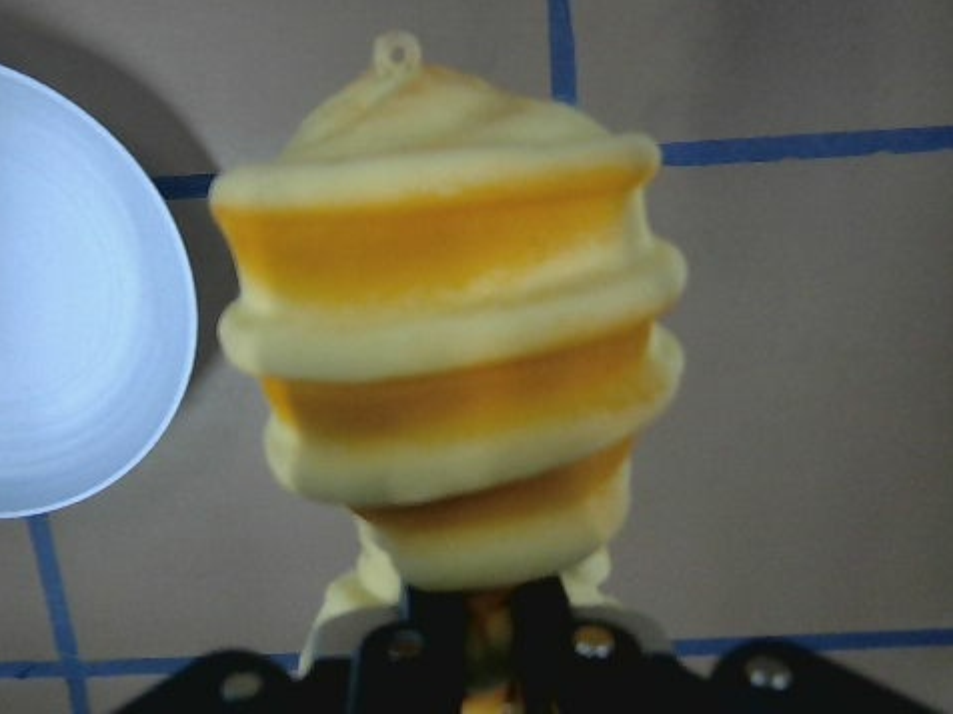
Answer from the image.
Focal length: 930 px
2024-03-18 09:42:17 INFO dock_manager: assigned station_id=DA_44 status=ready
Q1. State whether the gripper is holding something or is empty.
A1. The gripper appears to be holding something between its fingers.

Q2. how far away is the bread near (451, 355) from the camera in this shot
Tell me briefly.
A2. Roughly 99 mm from the viewpoint.

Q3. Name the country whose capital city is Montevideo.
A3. Montevideo is the capital of Uruguay.

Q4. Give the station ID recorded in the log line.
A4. The station ID is DA_44.

Q5. Does the bread near (451, 355) measure less than 80 mm from side to side? Yes or no?
A5. Yes.

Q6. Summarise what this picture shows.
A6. A black gripper appears to hold a cream and orange spiral-ridged item resembling a bread roll above a brown surface marked with blue lines, with part of a white round dish at the left.

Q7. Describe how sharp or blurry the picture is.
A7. The picture is rather soft and slightly blurry.

